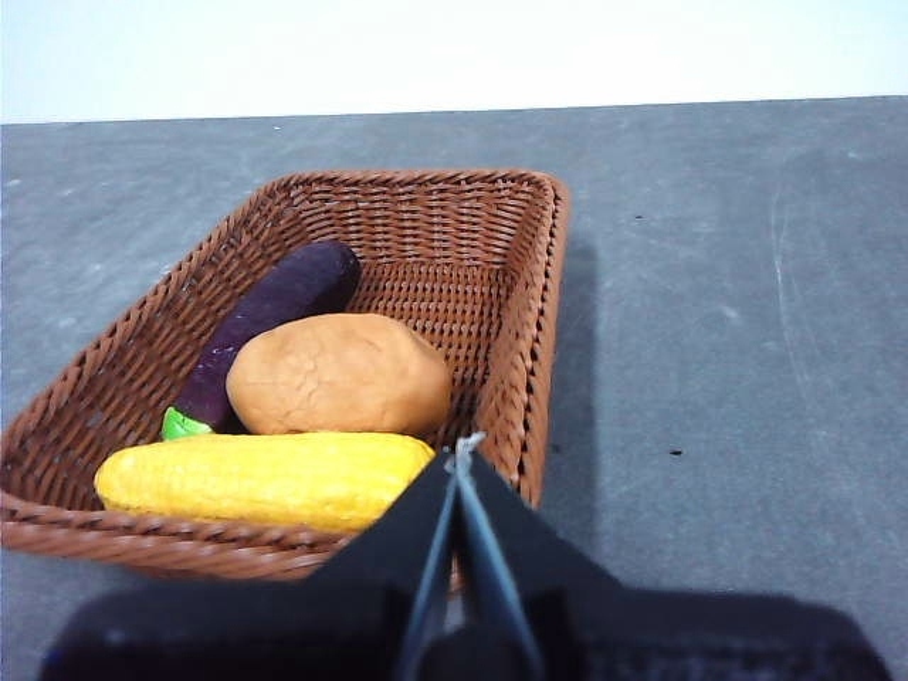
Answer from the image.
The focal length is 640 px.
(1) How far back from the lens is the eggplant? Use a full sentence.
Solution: The estimated depth of the eggplant from the camera is 0.333 metres.
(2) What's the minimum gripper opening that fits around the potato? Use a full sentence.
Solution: From the image, the width of the potato is estimated at 0.047 metres.
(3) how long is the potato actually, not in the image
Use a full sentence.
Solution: Measured along its longest side, the potato is about 0.088 metres.
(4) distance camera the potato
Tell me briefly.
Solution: The depth of the potato is 0.239 metres.
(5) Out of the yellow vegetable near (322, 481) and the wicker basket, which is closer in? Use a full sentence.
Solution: Weighing the yellow vegetable near (322, 481) against the wicker basket for camera distance, the nearer is the yellow vegetable.
